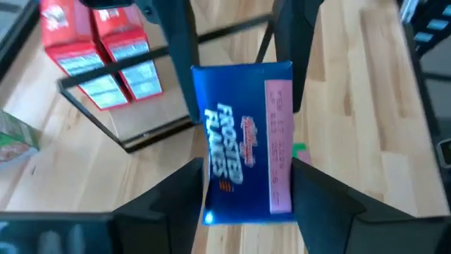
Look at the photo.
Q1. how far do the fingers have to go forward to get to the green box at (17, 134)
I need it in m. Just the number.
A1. 0.170

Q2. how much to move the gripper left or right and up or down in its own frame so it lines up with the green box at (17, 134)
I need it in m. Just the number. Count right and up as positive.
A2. [-0.276, -0.049]

